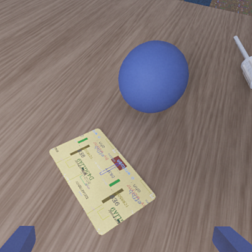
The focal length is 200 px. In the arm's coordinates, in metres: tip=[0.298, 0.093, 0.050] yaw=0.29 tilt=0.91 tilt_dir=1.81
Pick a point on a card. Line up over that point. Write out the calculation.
Card: pixel (102, 179)
Where the gripper would land if it went straight down: (114, 249)
Offset right in the image ≈ -0.009 m
Offset up in the image ≈ 0.052 m
Image right, in the arm's axes = (cos(yaw), sin(yaw)) = (cos(0.29), sin(0.29)) = (0.958, 0.286)
Image up, in the arm's axes = (-sin(yaw), cos(yaw)) = (-0.286, 0.958)
Move = offset right × image right + offset up × image up = -0.009 × (0.958, 0.286) + 0.052 × (-0.286, 0.958) = (-0.023, 0.047) m
Target = tip + move = (0.298, 0.093) + (-0.023, 0.047) = (0.275, 0.140) m
Length of the move = √((-0.023)² + 0.047²) = 0.052 m
Lined up before moving (within 0.02 m)? 0.052 ≥ 0.02, so no
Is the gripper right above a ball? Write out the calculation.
Ball: pixel (153, 77)
Where the gripper would land if it went straight down: (114, 249)
Offset right in the image ≈ 0.032 m
Offset up in the image ≈ 0.121 m
Image right, in the arm's axes = (cos(yaw), sin(yaw)) = (cos(0.29), sin(0.29)) = (0.958, 0.286)
Image up, in the arm's axes = (-sin(yaw), cos(yaw)) = (-0.286, 0.958)
Move = offset right × image right + offset up × image up = 0.032 × (0.958, 0.286) + 0.121 × (-0.286, 0.958) = (-0.004, 0.125) m
Target = tip + move = (0.298, 0.093) + (-0.004, 0.125) = (0.294, 0.218) m
Length of the move = √((-0.004)² + 0.125²) = 0.125 m
Lined up (within 0.02 m)? 0.125 ≥ 0.02, so no
